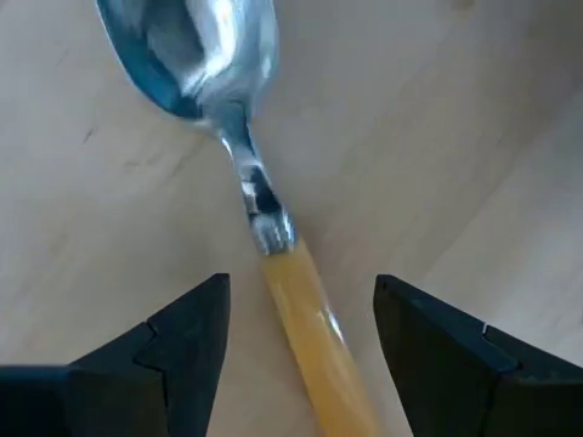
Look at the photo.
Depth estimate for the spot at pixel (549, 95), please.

0.133 m

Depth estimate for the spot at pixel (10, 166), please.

0.099 m

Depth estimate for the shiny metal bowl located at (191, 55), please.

0.099 m

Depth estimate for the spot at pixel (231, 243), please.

0.116 m

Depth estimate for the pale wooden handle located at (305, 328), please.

0.118 m

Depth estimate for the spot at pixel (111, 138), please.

0.104 m

